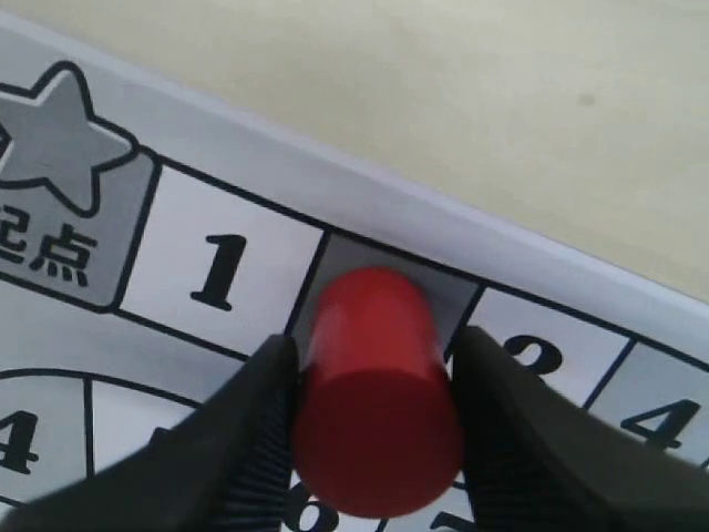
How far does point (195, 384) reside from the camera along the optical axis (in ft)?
0.533

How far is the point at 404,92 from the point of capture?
137 mm

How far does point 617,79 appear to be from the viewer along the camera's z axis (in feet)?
0.448

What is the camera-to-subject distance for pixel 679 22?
0.435 feet

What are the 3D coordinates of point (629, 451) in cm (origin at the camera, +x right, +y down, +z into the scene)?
(3.4, 2.6, 6.8)

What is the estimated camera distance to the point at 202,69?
13.6 cm

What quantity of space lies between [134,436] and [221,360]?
0.038 m

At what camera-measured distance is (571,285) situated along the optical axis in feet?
0.499

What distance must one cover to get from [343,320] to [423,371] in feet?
0.087

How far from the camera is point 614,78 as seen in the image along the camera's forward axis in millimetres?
136

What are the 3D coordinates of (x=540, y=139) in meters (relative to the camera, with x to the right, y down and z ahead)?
(0.048, -0.027, 0.141)

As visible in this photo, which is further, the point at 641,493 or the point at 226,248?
the point at 226,248

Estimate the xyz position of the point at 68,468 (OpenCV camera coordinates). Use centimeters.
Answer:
(-8.9, 7.0, 17.1)

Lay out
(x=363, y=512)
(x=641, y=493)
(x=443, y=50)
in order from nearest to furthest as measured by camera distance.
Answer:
(x=641, y=493), (x=363, y=512), (x=443, y=50)

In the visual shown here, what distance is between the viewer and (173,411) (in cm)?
16.5

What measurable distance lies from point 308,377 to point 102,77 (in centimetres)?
9.0

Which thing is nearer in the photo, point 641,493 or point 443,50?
point 641,493

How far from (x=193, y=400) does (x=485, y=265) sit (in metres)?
0.095

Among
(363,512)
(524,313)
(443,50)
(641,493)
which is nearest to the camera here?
(641,493)

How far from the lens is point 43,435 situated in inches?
6.60

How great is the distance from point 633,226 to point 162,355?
0.136 metres

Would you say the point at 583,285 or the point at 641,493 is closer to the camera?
the point at 641,493

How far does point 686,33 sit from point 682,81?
11 millimetres
